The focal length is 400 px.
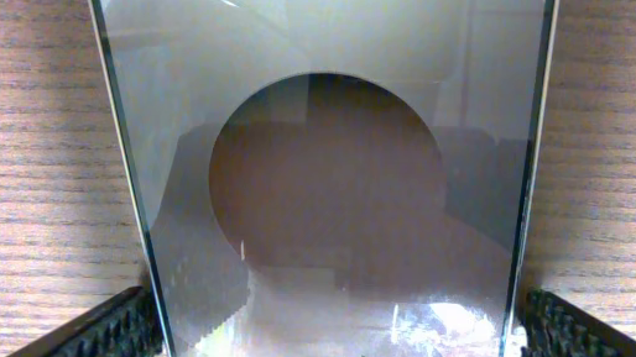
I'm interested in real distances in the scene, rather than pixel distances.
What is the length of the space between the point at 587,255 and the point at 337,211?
6.0 centimetres

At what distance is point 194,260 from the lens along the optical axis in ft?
0.293

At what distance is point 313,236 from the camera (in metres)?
0.086

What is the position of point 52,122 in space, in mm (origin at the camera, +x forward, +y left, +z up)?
(87, 55, 12)

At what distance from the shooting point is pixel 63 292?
10.2 centimetres

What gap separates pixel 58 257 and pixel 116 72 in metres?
0.052

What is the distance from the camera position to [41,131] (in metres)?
0.088

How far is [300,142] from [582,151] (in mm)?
59

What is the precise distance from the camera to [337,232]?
8.5 cm

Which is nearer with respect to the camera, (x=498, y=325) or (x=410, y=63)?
(x=410, y=63)

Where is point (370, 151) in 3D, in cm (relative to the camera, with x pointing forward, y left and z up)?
(7.8, -1.0, 0.5)

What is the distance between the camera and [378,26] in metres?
0.068

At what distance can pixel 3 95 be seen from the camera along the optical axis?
86mm

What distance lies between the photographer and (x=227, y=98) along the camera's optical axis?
7.5 cm

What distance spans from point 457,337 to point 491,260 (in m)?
0.024

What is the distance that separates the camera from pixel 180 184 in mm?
82

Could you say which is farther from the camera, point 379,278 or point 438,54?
point 379,278

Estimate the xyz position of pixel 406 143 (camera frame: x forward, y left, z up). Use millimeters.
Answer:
(76, -17, 7)

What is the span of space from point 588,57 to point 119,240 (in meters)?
0.107

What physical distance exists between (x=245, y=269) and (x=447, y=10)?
0.217 ft

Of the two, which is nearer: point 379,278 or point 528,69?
point 528,69
